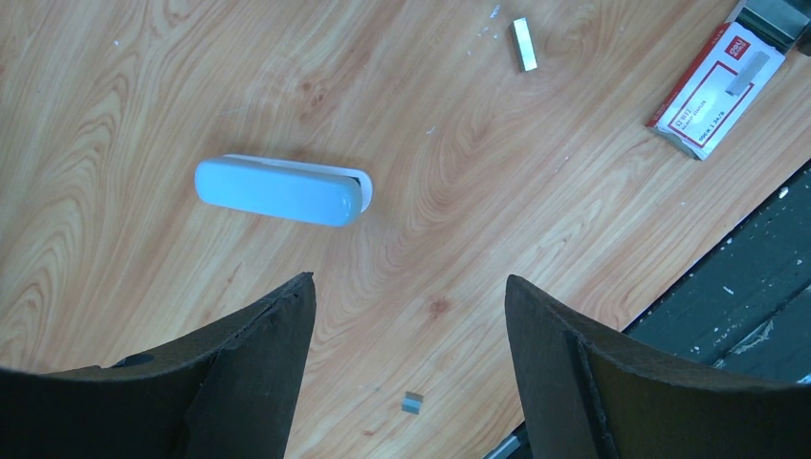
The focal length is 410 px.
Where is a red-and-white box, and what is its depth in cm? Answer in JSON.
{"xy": [734, 67], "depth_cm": 23.4}
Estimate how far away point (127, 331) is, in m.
0.331
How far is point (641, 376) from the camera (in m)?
0.065
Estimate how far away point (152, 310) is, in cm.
32.3
